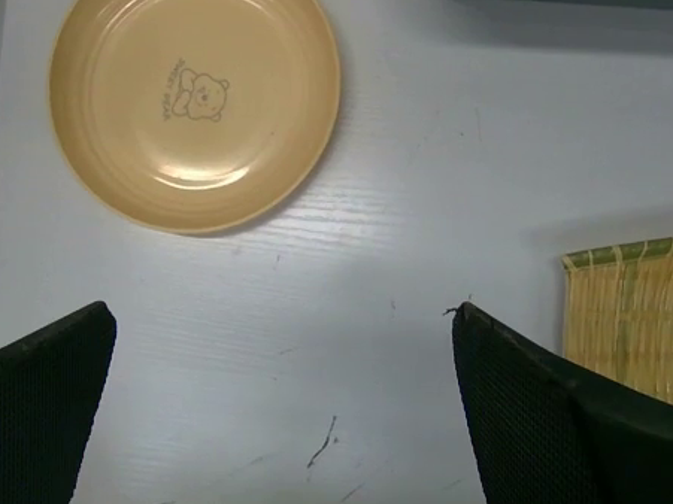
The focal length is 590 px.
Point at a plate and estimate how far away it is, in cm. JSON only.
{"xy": [194, 60], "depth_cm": 40.6}
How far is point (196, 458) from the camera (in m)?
0.41
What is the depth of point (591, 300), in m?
0.36
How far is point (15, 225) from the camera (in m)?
0.42
